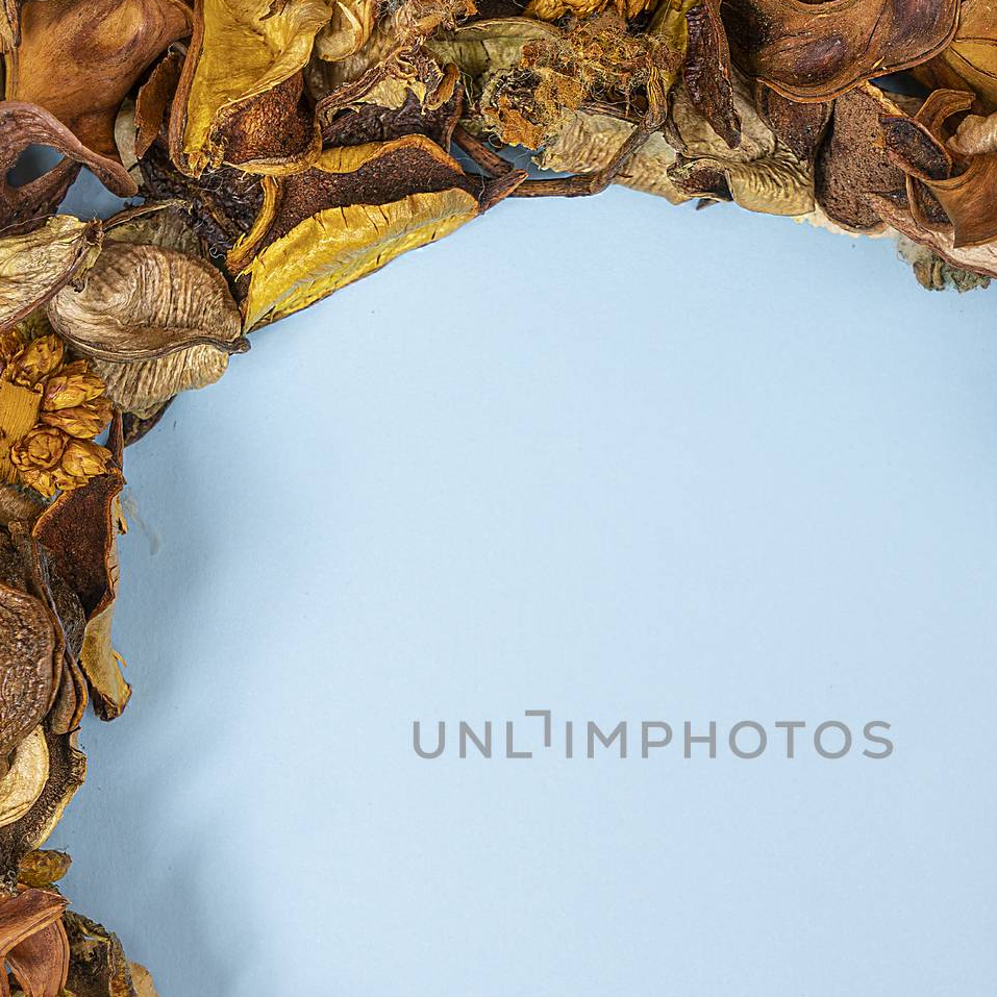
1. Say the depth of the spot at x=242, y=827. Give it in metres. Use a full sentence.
In this image, the depth of the spot at x=242, y=827 is roughly 0.360 metres.
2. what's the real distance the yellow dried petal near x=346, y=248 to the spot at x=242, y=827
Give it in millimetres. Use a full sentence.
Taking depth into account, the yellow dried petal near x=346, y=248 and the spot at x=242, y=827 are 93 millimetres apart.
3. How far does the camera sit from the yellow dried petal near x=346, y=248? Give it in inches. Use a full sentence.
The depth of the yellow dried petal near x=346, y=248 is 13.7 inches.
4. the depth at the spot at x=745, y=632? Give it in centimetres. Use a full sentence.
The estimated depth of the spot at x=745, y=632 from the camera is 36.4 centimetres.
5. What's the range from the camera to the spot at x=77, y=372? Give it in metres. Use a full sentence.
From where the picture was taken, the spot at x=77, y=372 is about 0.342 metres away.
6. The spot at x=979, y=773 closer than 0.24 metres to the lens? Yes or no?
No.
